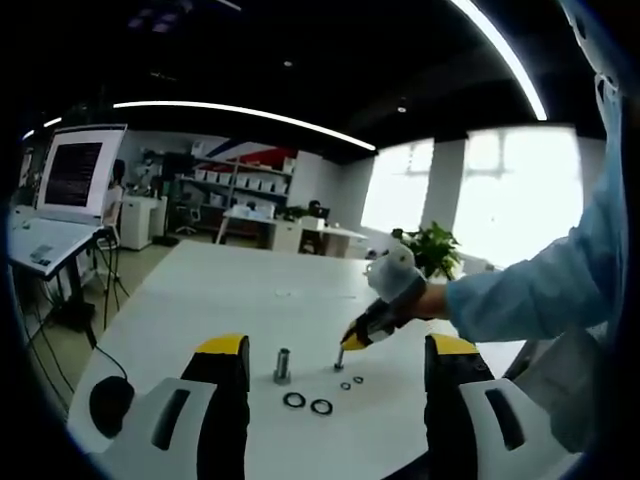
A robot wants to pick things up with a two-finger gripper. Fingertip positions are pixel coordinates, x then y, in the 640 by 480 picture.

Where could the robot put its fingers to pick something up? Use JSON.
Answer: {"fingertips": [[263, 362], [301, 365]]}

